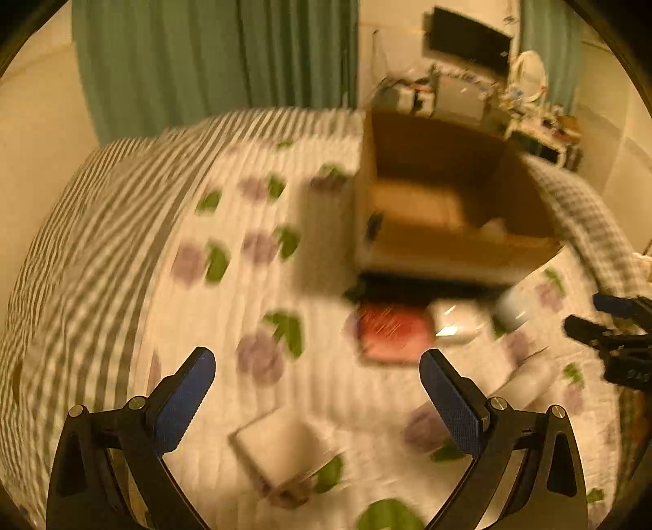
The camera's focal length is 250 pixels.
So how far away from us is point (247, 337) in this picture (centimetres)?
20.0 centimetres

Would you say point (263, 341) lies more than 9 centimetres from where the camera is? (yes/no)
yes

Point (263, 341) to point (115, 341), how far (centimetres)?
12.3 centimetres

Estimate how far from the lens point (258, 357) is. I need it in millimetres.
190 millimetres

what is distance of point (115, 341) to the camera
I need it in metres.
0.140 metres

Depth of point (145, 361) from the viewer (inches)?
5.5 inches

